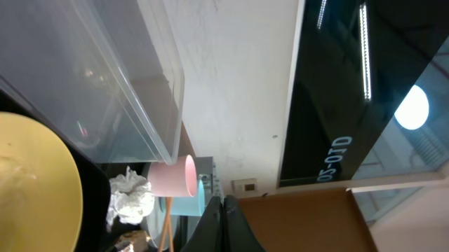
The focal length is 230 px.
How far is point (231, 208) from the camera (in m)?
0.078
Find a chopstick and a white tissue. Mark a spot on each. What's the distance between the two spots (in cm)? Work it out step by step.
Chopstick: pixel (169, 199), depth ≈ 43.7 cm
White tissue: pixel (131, 204), depth ≈ 29.3 cm
Difference across the image ≈ 4.3 cm
Depth difference = 43.7 - 29.3 = 14.4 cm
Total distance = sqrt(difference across the image^2 + depth difference^2) = sqrt(4.3^2 + 14.4^2) = 15.0 cm
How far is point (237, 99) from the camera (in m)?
0.743
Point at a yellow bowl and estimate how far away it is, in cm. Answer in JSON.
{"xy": [41, 192], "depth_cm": 19.0}
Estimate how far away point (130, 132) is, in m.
0.218
